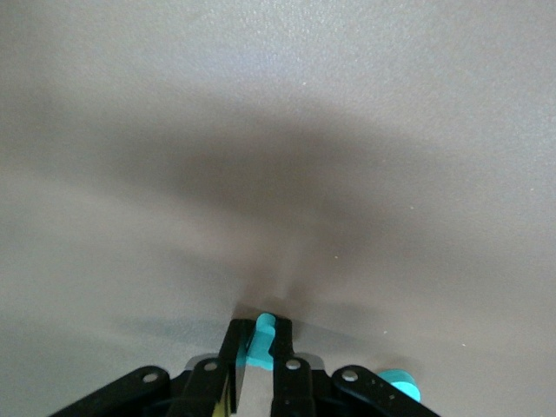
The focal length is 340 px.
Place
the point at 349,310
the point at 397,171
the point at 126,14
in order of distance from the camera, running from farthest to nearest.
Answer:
the point at 349,310, the point at 397,171, the point at 126,14

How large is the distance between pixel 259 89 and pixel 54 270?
0.381 feet

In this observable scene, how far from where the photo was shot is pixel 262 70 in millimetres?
117

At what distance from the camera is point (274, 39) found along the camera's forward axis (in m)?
0.113

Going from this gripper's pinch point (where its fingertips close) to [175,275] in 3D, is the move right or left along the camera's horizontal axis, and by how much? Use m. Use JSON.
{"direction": "left", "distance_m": 0.036}

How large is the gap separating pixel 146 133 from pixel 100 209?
3.8 centimetres

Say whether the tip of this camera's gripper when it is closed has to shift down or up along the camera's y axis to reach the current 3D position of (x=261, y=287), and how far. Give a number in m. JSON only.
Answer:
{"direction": "up", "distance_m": 0.029}

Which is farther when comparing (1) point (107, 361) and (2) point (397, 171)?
(1) point (107, 361)

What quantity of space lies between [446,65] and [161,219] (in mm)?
121

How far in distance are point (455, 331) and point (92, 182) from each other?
174 mm

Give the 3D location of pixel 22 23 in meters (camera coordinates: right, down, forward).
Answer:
(-0.085, -0.062, 0.110)

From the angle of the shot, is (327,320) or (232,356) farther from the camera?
(327,320)

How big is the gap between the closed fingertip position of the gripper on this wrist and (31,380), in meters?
0.116

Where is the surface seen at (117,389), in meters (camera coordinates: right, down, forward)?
(-0.050, 0.055, 0.103)

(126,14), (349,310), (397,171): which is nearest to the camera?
(126,14)

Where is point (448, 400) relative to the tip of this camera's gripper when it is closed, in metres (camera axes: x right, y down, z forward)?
(0.100, 0.038, 0.013)

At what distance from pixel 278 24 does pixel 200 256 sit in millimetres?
93

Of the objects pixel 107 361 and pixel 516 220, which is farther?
pixel 107 361

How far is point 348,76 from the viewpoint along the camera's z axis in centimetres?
11.8

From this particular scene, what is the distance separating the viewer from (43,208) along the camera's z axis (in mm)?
134

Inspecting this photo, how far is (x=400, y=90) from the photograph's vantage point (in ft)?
0.393

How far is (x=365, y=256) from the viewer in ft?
0.474

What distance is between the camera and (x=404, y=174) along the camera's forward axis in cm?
13.1

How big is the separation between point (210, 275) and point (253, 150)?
0.058 m

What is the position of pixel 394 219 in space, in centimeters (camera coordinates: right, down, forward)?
(4.7, 0.3, 13.8)

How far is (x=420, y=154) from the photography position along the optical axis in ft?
0.422

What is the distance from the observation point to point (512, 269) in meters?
0.148
